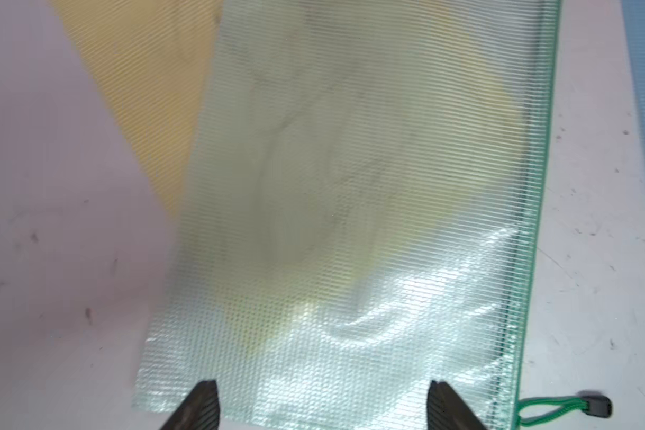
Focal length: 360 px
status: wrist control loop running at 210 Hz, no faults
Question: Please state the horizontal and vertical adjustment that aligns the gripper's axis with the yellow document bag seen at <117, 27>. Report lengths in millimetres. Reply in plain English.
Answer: To face the yellow document bag seen at <117, 27> head-on, the hand should translate 146 mm to the left and 77 mm up.

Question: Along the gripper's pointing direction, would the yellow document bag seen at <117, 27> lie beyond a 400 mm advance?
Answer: No.

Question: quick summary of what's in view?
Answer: A translucent pale green mesh pouch with a green edge and cord pull lies over a yellow sheet or pouch on a light surface, with two dark gripper tips at the bottom.

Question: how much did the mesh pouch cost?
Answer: Can't tell from the photo.

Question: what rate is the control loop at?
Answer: 210 Hz

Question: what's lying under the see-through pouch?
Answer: A yellow sheet or pouch.

